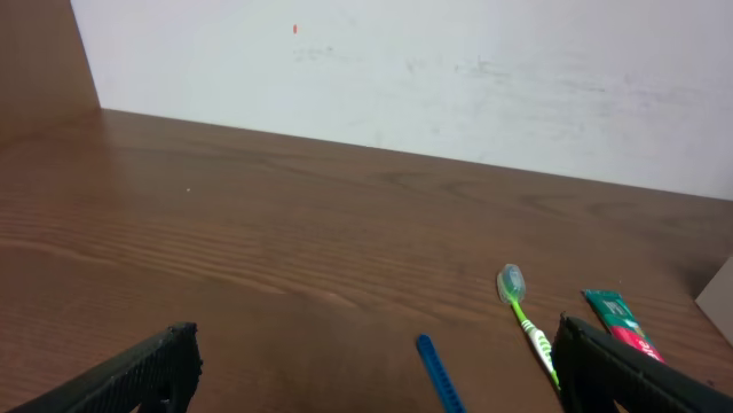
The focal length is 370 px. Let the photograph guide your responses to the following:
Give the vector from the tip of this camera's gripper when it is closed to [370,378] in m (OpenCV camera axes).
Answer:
(0.002, 0.090, 0.174)

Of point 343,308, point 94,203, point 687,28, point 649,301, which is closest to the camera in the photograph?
point 343,308

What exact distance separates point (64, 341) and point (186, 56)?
1.536 ft

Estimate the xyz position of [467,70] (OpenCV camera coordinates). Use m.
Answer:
(0.144, -0.200, 0.542)

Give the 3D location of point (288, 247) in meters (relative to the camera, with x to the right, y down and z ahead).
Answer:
(-0.084, 0.041, 0.385)

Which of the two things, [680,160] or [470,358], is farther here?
[680,160]

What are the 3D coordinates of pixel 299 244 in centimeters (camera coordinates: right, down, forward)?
(-7.3, 3.9, 38.9)

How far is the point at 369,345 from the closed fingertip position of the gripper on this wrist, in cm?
21.1

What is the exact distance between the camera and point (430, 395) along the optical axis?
262mm

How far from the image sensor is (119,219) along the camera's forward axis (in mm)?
394

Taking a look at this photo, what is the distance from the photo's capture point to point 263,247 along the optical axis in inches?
14.94

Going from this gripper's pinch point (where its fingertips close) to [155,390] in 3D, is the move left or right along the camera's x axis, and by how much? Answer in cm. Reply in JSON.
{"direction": "left", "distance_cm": 4.6}

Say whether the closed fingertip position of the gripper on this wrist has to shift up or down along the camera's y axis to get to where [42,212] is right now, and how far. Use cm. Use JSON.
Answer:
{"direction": "up", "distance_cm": 2.8}

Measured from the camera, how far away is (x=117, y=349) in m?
0.268

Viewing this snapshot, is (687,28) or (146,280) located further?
(687,28)

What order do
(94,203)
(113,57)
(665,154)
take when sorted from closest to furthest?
(94,203)
(665,154)
(113,57)

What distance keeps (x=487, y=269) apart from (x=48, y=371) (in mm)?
369

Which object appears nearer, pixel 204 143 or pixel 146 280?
pixel 146 280

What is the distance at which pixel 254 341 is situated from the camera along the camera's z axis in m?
0.285

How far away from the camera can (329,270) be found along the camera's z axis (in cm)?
36.1

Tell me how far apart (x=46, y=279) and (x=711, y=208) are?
0.839 m

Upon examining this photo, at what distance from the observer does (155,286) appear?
1.056 ft

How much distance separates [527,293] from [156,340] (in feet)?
1.146

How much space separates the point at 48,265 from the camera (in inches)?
12.94

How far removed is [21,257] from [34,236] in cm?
3.2

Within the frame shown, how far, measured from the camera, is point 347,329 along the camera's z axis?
0.994 ft

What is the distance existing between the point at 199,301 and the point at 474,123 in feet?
1.506
